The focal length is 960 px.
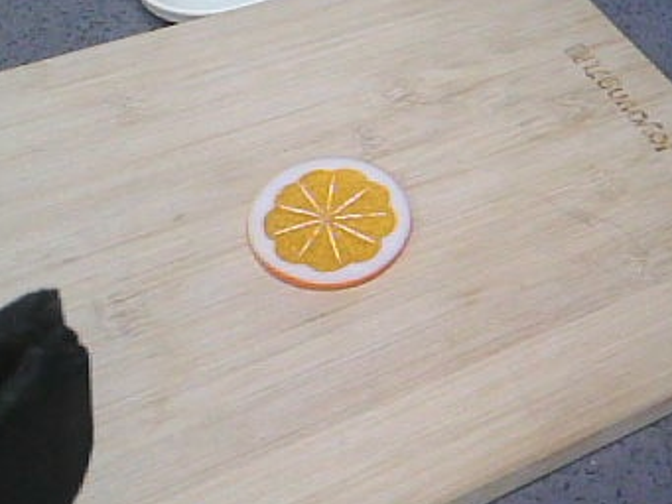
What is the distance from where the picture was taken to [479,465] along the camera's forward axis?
0.946 feet

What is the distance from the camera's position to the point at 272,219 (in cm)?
34.3

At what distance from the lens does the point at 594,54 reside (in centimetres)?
39.5

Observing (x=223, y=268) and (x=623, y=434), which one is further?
(x=223, y=268)

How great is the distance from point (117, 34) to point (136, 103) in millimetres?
65

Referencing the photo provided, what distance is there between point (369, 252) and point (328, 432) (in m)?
0.065

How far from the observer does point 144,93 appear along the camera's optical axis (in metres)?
0.391

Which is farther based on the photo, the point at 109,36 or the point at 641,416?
the point at 109,36

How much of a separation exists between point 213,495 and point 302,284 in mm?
74

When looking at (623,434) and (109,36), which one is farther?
(109,36)

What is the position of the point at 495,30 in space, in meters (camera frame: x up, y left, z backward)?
(0.096, -0.069, -0.408)

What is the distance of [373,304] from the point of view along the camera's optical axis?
324 mm

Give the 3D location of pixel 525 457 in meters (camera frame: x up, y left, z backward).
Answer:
(-0.060, -0.056, -0.289)

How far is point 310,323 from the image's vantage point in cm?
32.0

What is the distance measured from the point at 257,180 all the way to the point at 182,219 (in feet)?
0.101

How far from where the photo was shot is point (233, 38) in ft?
1.349

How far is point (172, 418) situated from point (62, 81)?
16.3 centimetres

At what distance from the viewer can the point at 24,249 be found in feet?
1.129

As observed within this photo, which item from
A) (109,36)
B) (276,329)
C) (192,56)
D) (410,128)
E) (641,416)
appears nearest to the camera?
(641,416)

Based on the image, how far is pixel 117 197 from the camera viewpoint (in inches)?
14.04

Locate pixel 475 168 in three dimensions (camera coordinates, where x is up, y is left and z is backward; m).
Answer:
(0.031, -0.052, -0.359)

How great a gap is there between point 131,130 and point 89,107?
0.023m

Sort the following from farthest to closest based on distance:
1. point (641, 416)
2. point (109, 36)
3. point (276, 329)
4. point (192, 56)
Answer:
1. point (109, 36)
2. point (192, 56)
3. point (276, 329)
4. point (641, 416)
